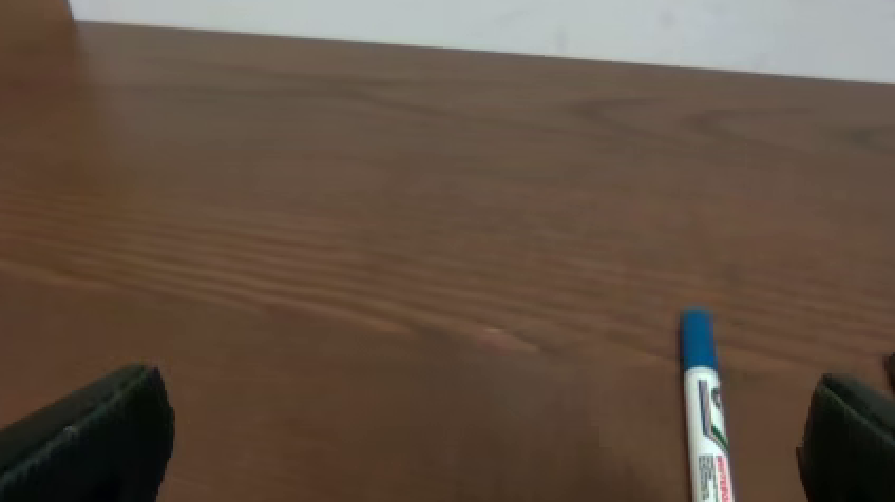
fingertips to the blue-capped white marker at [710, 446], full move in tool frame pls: Right 88 mm, then down 141 mm, then forward 117 mm.
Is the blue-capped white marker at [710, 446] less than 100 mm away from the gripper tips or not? No.
